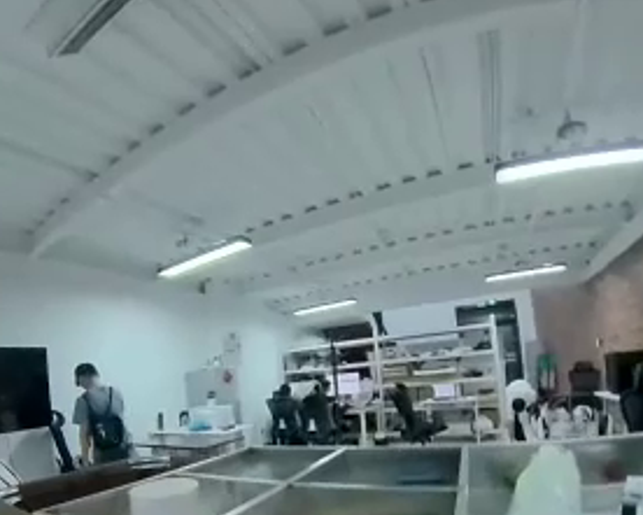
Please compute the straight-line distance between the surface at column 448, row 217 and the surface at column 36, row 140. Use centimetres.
360.8cm
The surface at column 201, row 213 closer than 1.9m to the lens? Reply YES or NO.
NO
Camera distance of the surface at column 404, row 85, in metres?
2.113m
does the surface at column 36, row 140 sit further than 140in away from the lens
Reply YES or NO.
NO
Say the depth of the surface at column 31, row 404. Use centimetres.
209.5cm
